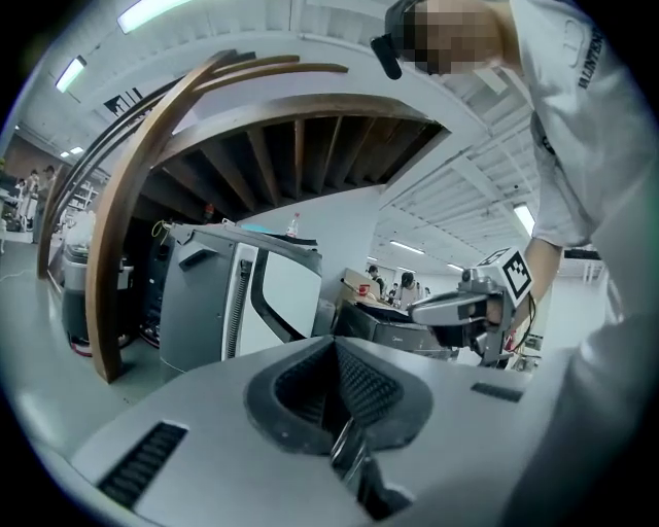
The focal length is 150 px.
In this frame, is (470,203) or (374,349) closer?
(374,349)

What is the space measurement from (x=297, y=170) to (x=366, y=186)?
46.64 inches

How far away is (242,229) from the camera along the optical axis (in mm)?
550

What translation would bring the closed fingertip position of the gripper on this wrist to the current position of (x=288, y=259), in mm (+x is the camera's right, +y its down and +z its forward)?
(-170, -62, 456)

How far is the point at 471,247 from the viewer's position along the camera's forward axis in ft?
10.775

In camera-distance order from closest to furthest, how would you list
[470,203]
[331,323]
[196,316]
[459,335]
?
[459,335] → [196,316] → [331,323] → [470,203]

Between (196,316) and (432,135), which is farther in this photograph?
(432,135)

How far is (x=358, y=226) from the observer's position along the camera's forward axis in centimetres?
208.6

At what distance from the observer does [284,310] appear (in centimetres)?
55.6

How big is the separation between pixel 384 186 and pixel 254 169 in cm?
182.2

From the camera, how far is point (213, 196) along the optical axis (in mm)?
1122

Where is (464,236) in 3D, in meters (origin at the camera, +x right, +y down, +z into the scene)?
(3.075, -0.606, 2.945)

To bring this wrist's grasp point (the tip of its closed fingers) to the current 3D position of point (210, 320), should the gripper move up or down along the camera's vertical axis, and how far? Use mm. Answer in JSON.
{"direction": "down", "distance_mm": 154}

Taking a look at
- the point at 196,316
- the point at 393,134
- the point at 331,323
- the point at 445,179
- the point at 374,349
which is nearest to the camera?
the point at 374,349

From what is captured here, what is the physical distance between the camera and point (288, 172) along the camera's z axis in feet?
4.096

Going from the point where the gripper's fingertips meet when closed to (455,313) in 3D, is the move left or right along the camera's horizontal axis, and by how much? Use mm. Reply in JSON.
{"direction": "right", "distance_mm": 147}

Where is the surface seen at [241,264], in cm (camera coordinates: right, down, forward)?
(-31.8, 0.6, 49.9)

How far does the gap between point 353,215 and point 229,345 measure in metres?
1.962

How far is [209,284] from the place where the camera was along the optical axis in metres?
0.457

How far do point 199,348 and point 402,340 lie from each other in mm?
790

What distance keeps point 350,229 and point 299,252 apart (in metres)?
1.539

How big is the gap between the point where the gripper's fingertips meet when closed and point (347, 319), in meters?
0.816

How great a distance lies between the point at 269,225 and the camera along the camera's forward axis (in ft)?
5.785

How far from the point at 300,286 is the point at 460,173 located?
1975mm

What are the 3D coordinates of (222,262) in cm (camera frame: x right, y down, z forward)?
(-38.1, 0.3, 47.6)

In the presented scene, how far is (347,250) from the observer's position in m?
2.053

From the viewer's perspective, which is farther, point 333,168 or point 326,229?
point 326,229
